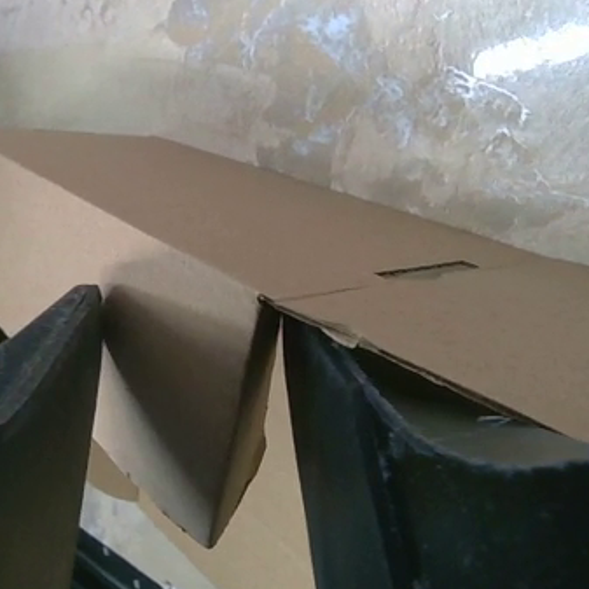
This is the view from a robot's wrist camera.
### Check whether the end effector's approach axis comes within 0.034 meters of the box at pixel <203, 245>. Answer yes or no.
Yes.

